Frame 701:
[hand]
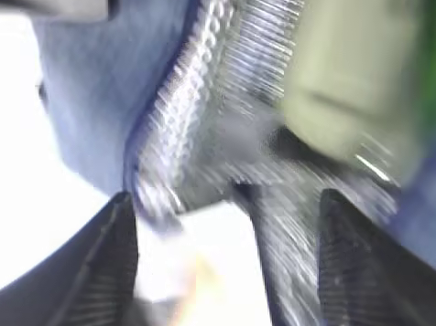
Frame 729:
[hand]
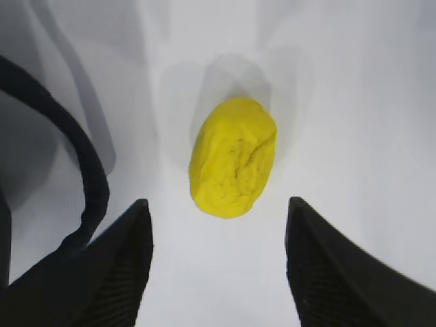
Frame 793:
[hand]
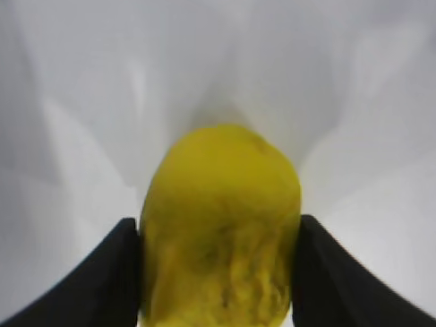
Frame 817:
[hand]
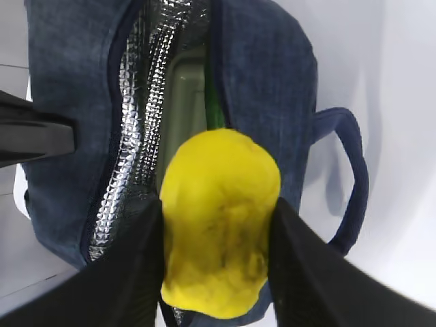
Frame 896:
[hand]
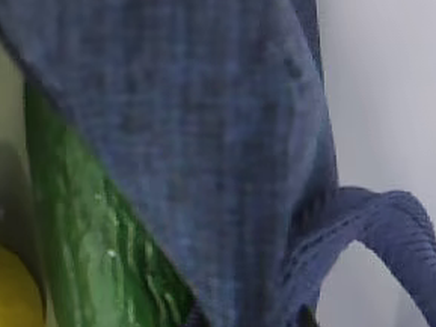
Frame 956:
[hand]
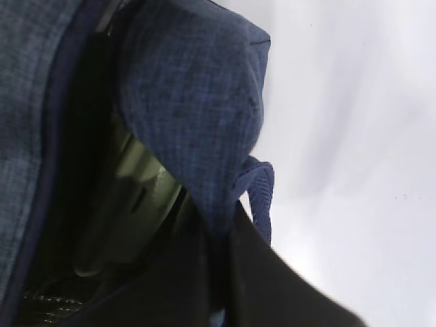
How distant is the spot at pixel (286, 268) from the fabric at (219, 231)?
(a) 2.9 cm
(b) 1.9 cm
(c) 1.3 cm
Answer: a
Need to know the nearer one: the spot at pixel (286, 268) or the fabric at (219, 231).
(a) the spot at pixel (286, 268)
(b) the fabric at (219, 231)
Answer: a
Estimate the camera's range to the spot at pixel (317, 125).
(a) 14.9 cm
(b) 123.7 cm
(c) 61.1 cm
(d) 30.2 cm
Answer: d
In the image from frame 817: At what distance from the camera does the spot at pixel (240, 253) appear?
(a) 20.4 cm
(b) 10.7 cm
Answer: b
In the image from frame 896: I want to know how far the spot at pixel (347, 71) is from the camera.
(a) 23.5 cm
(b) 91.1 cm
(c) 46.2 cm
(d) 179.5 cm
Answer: a
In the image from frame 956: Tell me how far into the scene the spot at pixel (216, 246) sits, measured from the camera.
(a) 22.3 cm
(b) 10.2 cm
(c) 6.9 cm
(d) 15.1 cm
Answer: b
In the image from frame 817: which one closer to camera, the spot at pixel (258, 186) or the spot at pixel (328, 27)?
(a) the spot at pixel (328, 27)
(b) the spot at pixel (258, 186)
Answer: b
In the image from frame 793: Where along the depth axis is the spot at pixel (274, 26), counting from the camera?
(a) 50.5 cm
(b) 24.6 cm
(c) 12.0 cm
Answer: c
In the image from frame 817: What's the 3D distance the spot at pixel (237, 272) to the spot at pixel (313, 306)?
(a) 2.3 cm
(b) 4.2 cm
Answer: b
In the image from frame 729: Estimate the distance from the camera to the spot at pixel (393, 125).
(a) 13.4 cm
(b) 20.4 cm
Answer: b
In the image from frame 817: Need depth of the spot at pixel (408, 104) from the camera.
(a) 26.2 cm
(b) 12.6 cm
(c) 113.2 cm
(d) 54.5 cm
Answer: a
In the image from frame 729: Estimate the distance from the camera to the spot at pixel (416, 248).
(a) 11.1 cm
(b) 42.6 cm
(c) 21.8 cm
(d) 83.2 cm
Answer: c
